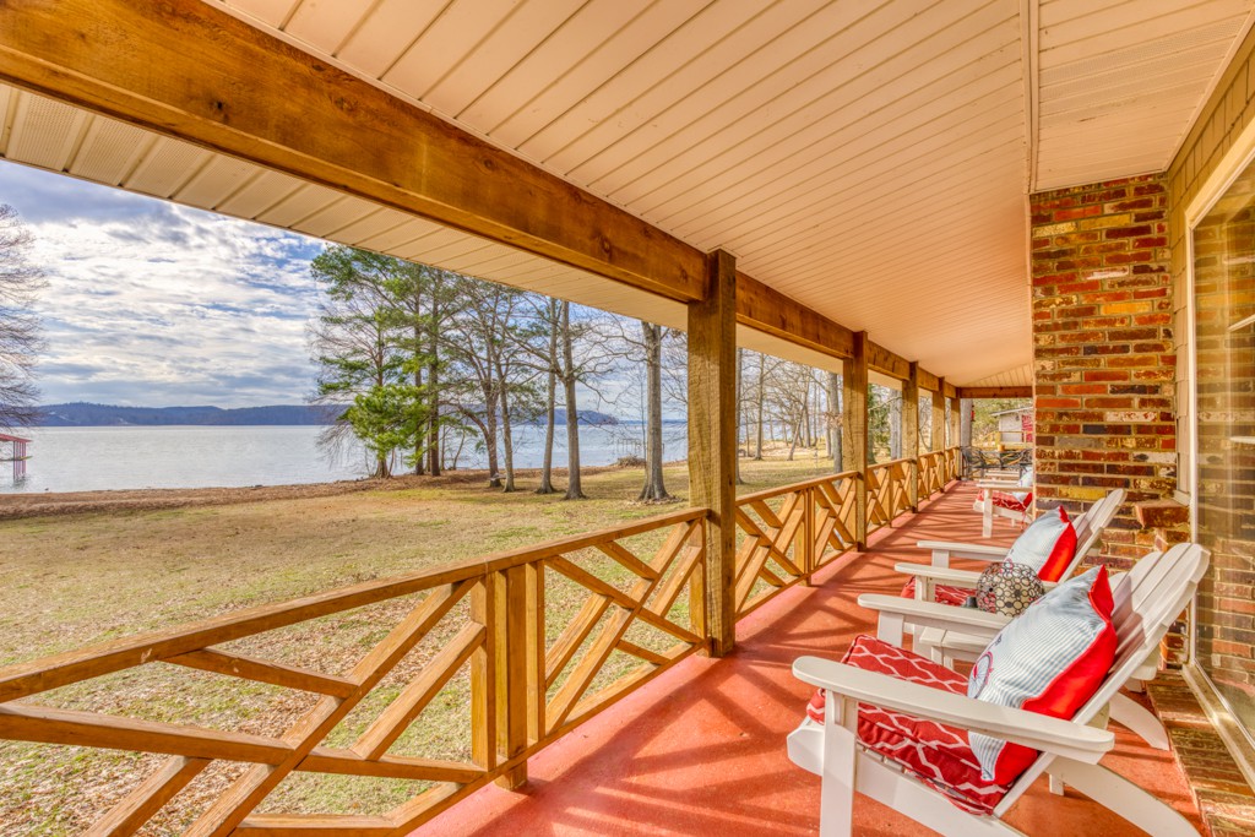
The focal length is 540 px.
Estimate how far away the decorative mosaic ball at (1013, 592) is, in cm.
218.9
